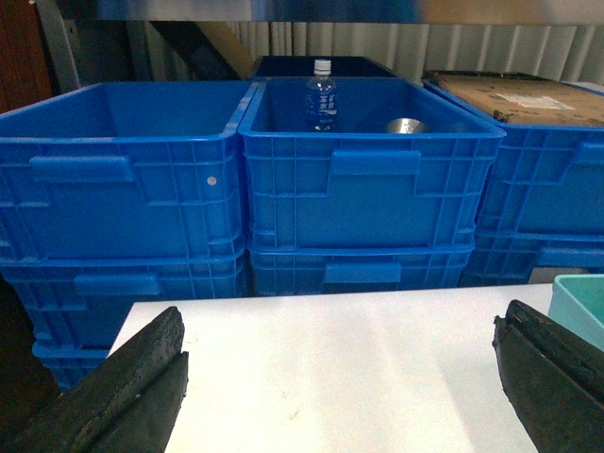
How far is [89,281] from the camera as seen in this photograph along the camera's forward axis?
0.48 m

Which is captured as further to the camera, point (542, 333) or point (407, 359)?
point (407, 359)

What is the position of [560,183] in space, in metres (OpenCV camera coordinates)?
(0.340, -0.073, 0.511)

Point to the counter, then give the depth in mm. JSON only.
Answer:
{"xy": [330, 368], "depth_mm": 409}

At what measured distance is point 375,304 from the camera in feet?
1.62

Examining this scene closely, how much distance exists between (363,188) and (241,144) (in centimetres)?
15.6

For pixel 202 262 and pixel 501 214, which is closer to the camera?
pixel 202 262

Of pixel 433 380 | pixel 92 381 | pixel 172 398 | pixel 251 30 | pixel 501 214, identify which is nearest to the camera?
pixel 92 381

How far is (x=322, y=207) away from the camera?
1.574ft

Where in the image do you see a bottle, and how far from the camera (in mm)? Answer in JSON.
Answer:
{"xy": [321, 93], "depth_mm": 711}

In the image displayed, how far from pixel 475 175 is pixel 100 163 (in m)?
0.43

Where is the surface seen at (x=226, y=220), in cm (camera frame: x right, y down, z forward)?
(-9.8, -2.0, 46.1)

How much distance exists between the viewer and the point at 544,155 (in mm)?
495

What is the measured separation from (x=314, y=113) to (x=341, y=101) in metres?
0.10

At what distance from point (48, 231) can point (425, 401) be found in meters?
0.46

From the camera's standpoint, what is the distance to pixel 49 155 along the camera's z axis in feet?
1.32

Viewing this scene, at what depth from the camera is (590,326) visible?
0.33m

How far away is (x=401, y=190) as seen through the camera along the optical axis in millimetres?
471

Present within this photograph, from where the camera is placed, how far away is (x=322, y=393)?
15.02 inches
